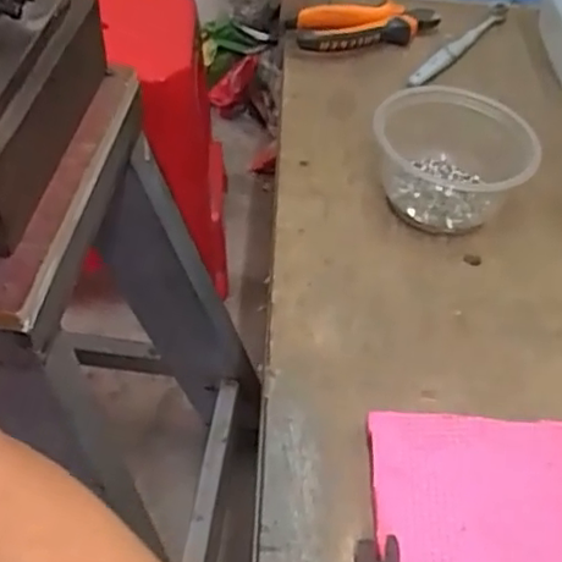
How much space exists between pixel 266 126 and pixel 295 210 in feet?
3.816

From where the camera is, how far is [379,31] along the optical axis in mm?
672

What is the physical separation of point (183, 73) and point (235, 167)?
0.555 meters

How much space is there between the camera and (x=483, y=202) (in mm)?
538

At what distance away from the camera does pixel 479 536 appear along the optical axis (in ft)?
1.244

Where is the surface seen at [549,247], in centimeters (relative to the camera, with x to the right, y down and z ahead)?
(19.6, -2.5, 53.5)

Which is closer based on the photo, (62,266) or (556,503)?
(556,503)

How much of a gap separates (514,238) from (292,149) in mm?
183

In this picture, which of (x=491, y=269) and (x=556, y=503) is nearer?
(x=556, y=503)

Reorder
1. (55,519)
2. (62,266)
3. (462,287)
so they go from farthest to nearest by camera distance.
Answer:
(62,266) → (462,287) → (55,519)

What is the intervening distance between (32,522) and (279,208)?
27.7cm

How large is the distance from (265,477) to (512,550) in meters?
0.131

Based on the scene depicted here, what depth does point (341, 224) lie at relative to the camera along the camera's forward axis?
53.4 centimetres

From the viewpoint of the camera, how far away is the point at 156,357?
1.091 metres

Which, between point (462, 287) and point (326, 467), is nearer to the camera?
point (326, 467)

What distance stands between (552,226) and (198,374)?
2.085 feet

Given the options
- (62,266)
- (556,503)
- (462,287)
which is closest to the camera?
(556,503)

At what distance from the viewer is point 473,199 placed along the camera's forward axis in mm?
539

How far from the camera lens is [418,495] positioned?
1.282 feet

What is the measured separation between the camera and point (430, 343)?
0.469 metres

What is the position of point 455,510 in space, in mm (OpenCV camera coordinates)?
(90, 117, 386)

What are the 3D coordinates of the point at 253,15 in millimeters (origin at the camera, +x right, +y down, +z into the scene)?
(-60, -611, 1712)

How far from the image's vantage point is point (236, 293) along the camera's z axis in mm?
1387
